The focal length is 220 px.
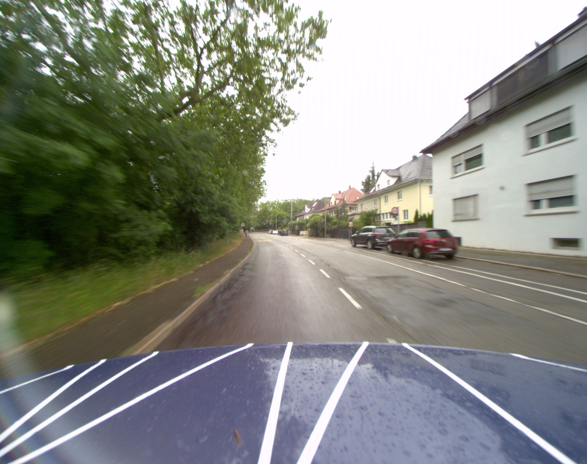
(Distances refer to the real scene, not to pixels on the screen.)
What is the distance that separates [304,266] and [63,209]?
7700 mm

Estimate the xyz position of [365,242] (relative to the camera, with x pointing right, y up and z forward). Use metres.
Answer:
(5.24, -0.75, 16.38)

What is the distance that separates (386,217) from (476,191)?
22.6 meters

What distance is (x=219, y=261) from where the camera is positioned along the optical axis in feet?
37.6

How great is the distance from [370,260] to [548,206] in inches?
329

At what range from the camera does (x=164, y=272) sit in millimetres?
7009

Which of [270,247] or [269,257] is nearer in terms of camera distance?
[269,257]

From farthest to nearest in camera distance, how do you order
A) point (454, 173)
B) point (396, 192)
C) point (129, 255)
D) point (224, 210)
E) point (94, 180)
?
point (396, 192) > point (454, 173) > point (224, 210) > point (129, 255) > point (94, 180)

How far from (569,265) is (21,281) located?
16.2 meters

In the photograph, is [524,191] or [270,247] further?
[270,247]

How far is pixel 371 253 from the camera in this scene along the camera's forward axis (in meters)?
14.2

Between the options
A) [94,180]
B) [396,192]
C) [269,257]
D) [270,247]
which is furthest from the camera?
[396,192]

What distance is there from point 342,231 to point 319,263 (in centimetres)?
2141

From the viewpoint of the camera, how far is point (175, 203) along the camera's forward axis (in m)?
9.23

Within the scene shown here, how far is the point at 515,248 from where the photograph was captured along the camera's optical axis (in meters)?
11.7

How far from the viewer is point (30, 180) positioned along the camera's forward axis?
13.0 feet

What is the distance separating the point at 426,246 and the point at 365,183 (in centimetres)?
6713

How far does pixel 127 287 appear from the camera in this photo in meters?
5.16

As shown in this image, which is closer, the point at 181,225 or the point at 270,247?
the point at 181,225

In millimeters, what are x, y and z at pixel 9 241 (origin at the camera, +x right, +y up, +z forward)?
(-7094, -238, 5514)

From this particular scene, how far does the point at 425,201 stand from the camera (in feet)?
92.8

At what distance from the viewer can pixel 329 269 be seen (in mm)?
9098

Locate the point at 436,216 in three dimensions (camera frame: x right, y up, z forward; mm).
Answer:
(10930, 1193, 17256)
